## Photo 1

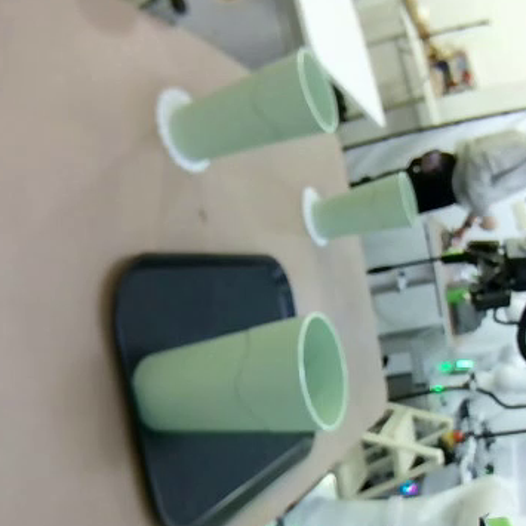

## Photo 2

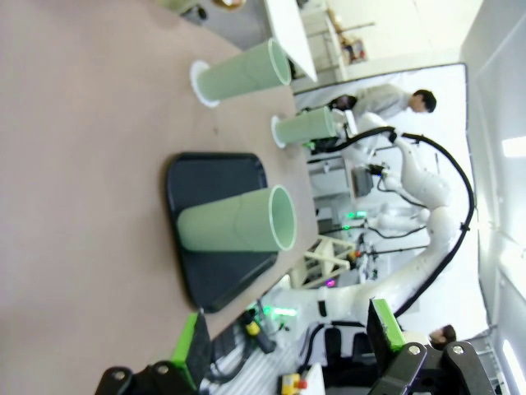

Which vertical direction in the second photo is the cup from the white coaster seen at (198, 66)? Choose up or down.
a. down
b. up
a

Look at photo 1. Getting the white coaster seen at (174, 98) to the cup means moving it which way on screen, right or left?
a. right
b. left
a

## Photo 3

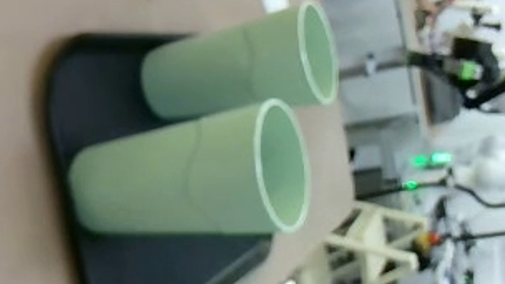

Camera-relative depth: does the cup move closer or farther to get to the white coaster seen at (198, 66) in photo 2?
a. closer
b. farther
b

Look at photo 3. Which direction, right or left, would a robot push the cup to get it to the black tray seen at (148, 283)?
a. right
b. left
b

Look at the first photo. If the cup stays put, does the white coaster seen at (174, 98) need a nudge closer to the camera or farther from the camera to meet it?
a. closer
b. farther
a

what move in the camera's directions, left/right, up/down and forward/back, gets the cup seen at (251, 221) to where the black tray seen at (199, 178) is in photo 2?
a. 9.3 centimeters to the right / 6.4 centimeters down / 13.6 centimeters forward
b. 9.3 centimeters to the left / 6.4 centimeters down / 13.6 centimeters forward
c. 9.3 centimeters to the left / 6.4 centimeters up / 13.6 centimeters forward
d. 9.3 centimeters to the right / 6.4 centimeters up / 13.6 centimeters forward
c

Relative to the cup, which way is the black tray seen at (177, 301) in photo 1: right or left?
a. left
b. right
a

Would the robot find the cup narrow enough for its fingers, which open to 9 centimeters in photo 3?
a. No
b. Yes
b

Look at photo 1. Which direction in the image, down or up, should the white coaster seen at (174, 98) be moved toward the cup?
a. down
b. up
a

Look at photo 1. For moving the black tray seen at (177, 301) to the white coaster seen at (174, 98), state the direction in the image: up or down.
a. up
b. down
a

